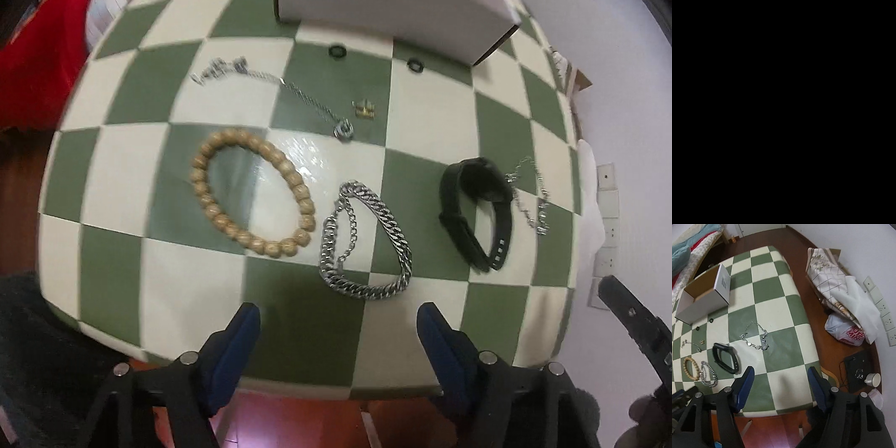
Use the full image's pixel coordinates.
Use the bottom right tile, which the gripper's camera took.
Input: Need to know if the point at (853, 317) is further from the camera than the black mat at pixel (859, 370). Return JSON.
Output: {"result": false}
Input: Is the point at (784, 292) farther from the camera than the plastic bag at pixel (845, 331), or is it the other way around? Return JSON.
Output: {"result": "plastic bag at pixel (845, 331)"}
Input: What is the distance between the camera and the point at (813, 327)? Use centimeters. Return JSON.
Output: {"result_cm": 69.8}
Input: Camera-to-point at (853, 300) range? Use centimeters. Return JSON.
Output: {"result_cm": 41.5}
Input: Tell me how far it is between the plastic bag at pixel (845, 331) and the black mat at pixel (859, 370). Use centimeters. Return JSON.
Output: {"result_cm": 30.5}
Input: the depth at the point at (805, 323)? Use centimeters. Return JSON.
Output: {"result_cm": 22.6}
